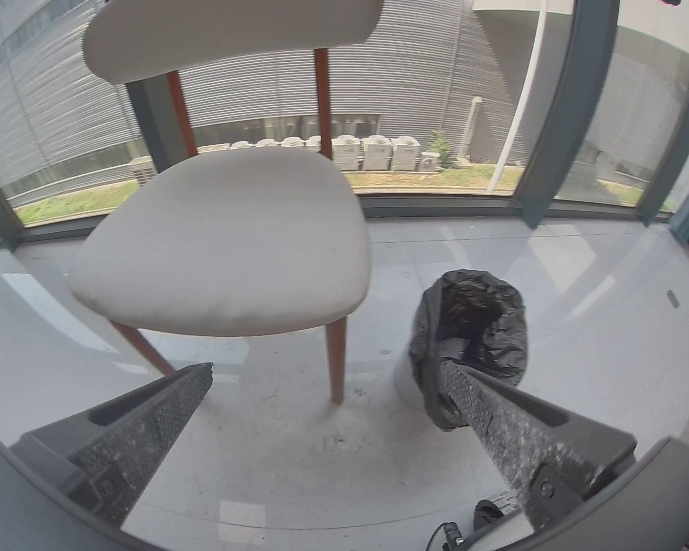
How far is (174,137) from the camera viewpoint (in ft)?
1.839

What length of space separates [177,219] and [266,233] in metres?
0.135

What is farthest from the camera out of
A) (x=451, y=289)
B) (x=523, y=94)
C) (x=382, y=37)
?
(x=523, y=94)

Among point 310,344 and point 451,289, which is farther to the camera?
point 310,344

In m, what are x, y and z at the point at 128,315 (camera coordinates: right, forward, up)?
(-0.220, 0.200, -0.047)

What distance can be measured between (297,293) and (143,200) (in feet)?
1.025

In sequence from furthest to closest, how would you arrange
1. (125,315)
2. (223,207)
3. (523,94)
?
1. (523,94)
2. (223,207)
3. (125,315)

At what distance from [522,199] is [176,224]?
1327 millimetres

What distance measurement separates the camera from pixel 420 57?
593 mm

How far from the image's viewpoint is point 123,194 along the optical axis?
31.48 inches

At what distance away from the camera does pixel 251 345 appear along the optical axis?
2.044 feet

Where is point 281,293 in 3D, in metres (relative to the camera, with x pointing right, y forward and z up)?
(-0.056, 0.215, -0.017)

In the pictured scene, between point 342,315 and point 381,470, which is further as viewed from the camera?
point 381,470

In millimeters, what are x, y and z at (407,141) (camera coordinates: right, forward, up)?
(240, 822, 484)

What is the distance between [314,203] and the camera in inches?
11.62

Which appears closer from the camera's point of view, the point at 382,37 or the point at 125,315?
the point at 125,315

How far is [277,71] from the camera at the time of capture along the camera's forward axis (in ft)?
1.921

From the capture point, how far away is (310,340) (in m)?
0.647

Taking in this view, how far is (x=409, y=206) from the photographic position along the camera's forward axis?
946 millimetres

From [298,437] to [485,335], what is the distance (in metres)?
0.443

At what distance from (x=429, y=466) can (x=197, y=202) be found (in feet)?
2.229

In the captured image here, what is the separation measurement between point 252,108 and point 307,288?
755 mm

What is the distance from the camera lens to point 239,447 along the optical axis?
0.467 meters
